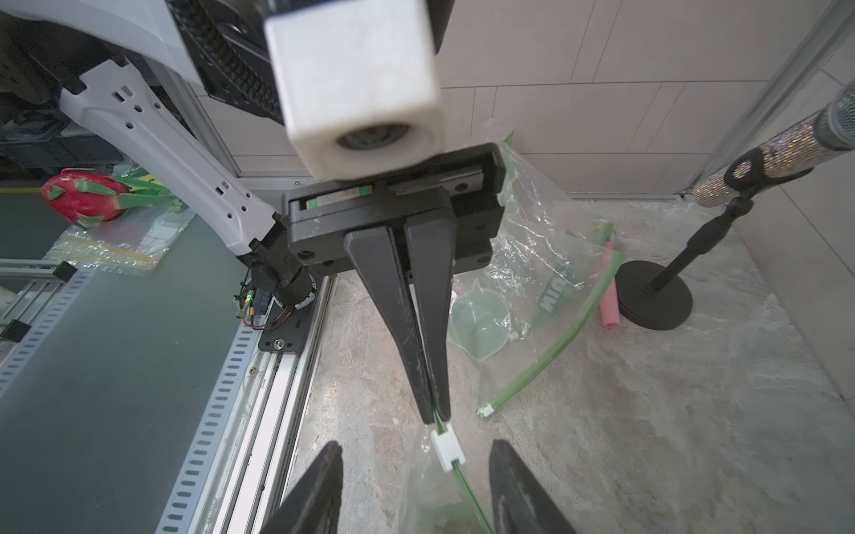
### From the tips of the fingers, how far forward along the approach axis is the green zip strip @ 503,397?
Around 8.9 in to go.

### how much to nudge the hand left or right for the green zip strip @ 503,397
Roughly 4.5 in right for the green zip strip @ 503,397.

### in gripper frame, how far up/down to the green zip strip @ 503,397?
The gripper's vertical error to the green zip strip @ 503,397, expressed in its own frame, is 8.4 in down.

